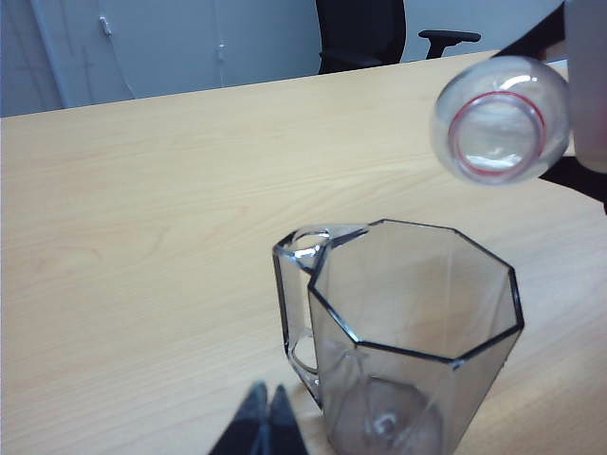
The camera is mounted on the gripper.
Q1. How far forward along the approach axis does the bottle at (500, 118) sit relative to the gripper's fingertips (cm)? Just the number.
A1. 9.6

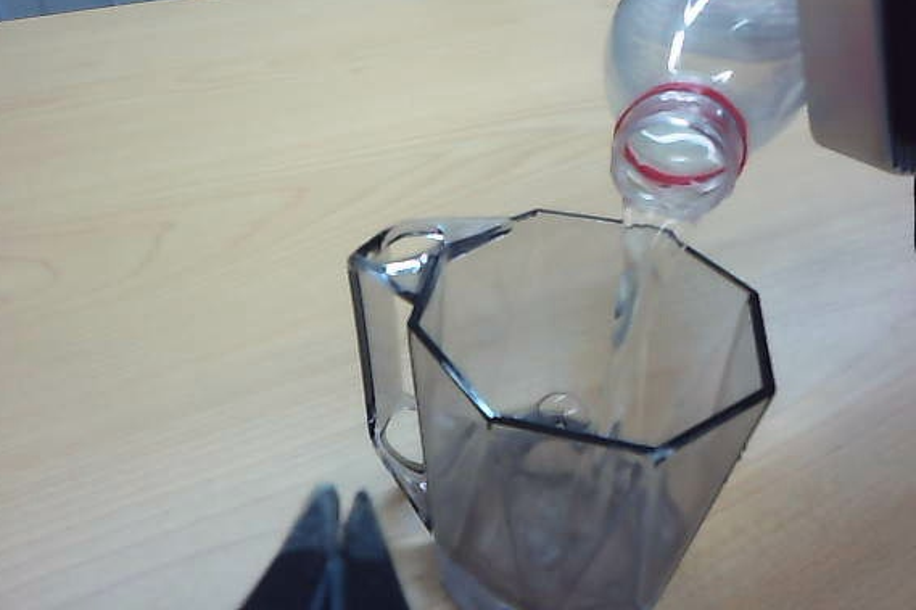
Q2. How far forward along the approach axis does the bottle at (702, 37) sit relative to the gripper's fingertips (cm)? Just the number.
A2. 13.8

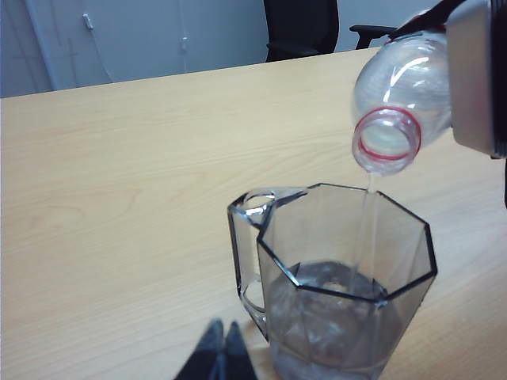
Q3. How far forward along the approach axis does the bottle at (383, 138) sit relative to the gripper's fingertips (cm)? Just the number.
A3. 11.0

